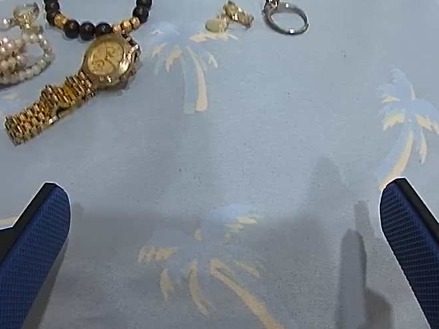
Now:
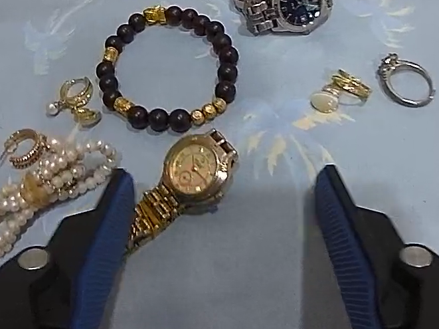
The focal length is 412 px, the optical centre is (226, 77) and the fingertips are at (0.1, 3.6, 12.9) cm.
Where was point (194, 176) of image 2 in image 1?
[105, 63]
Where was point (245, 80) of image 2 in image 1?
[157, 9]
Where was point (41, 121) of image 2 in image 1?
out of view
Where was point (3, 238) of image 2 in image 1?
out of view
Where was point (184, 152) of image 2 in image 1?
[100, 47]
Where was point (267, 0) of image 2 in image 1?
out of view
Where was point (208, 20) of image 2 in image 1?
out of view
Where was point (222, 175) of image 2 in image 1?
[126, 62]
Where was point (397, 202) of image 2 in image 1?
[265, 94]
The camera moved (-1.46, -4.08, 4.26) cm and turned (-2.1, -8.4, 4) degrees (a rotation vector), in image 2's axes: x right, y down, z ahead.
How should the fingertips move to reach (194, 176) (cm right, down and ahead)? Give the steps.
Same point in image 1: (105, 63)
Lens distortion: small
With the camera's turn undone = (105, 63) rotated by (2.1, 8.4, -4) degrees = (167, 55)
Parallax in y = 55 - 176 = -121 px
Pixels from centre = 55 - 77 = -22 px
Depth = (focal length · move down - pixels from centre · move ahead) / parallax = (412 · (-4.08) - (-22) · 4.26) / (-121) = (-1680.96 - (-93.72)) / (-121) = -1587.24 / (-121) = 13.1 cm
Right of the camera = (x - centre x) · depth / focal length = (194 - 226) · 13.1 / 412 = -1.0 cm
Down from the camera = (y - centre y) · depth / focal length = (176 - 77) · 13.1 / 412 = 3.1 cm
Offset = (right, down, depth) - fingertips = (-1.0, 3.1, 13.1) - (0.1, 3.6, 12.9) = (-1.1, -0.5, 0.2) cm
Is that point where the fingertips would close? yes
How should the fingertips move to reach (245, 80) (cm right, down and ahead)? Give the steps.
Same point in image 1: (157, 9)
Lens distortion: small
With the camera's turn undone = (157, 9) rotated by (2.1, 8.4, -4) degrees = (213, -3)
Parallax in y = -3 - 80 = -83 px
Pixels from centre = -3 - 77 = -80 px
Depth = (focal length · move down - pixels from centre · move ahead) / parallax = (412 · (-4.08) - (-80) · 4.26) / (-83) = (-1680.96 - (-340.8)) / (-83) = -1340.16 / (-83) = 16.1 cm
Right of the camera = (x - centre x) · depth / focal length = (245 - 226) · 16.1 / 412 = 0.7 cm
Down from the camera = (y - centre y) · depth / focal length = (80 - 77) · 16.1 / 412 = 0.1 cm
Offset = (right, down, depth) - fingertips = (0.7, 0.1, 16.1) - (0.1, 3.6, 12.9) = (0.6, -3.5, 3.2) cm
Is that point where the fingertips would close? no
